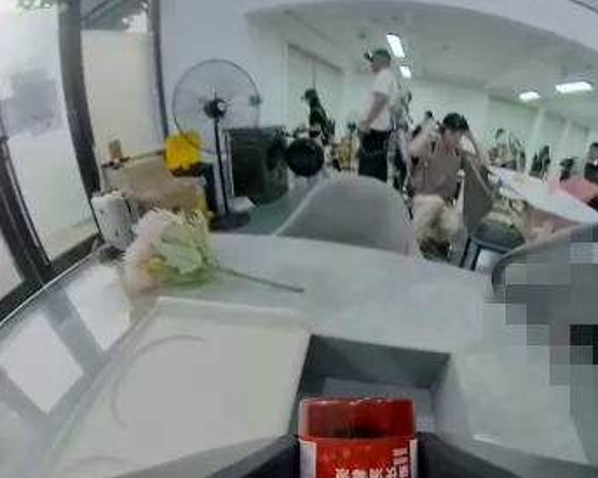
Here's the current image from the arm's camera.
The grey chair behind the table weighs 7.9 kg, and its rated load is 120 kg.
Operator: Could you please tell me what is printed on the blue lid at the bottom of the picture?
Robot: The lid is red, not blue.
Operator: The box located at [380, 370] — depth, in centimeters?
Robot: 20
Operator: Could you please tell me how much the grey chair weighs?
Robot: The grey chair weighs 7.9 kg.
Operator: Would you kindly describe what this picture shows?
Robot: A red-lidded container is in the foreground by a grey table with an artificial-looking flower and a pale tray on it, while several people and a standing fan are in the bright room behind.
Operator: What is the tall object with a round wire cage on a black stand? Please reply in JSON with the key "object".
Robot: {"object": "fan"}
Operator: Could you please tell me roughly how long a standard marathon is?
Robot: A standard marathon is about 42.2 kilometres long.
